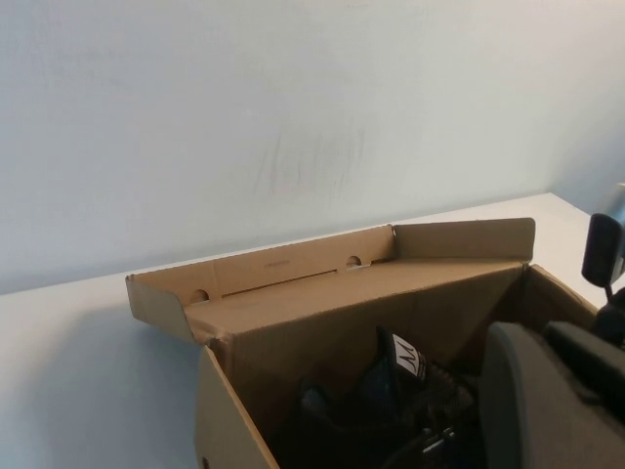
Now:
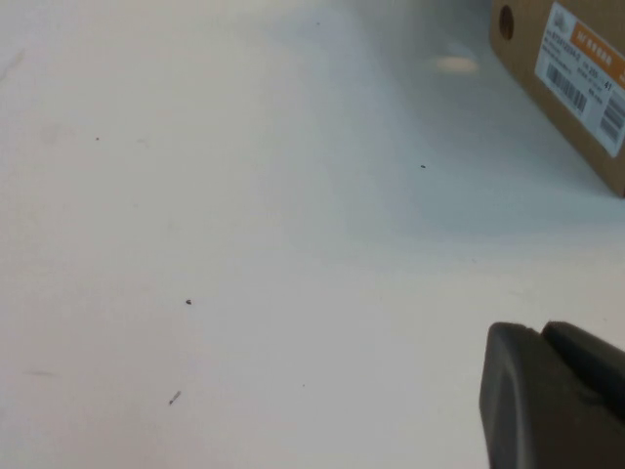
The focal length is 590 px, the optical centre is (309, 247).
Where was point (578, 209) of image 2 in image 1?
out of view
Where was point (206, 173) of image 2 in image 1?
out of view
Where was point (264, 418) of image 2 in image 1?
out of view
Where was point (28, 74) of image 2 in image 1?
out of view
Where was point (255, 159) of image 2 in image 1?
out of view
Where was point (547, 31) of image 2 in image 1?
out of view
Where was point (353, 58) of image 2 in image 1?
out of view
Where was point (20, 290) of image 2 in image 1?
out of view
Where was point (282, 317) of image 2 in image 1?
out of view
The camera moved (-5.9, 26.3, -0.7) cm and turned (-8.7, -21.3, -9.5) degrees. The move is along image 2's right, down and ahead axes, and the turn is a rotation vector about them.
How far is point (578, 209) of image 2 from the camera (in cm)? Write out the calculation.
In image 1: out of view, so can't triangulate
Depth by eye ≈ 33.2 cm
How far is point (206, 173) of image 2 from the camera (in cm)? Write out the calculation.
In image 1: out of view, so can't triangulate
Depth by eye ≈ 35.0 cm
